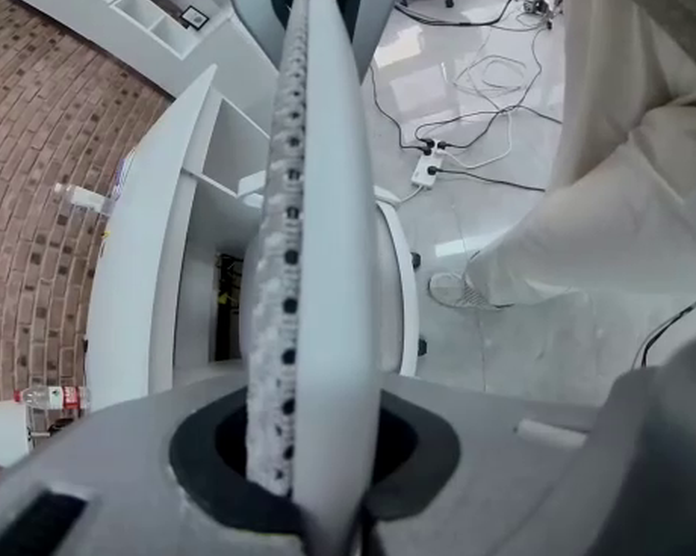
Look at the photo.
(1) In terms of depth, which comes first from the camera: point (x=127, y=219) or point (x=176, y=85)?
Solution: Point (x=127, y=219).
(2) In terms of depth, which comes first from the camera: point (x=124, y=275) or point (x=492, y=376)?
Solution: Point (x=124, y=275).
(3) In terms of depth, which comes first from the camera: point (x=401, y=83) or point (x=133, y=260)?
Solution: Point (x=133, y=260).
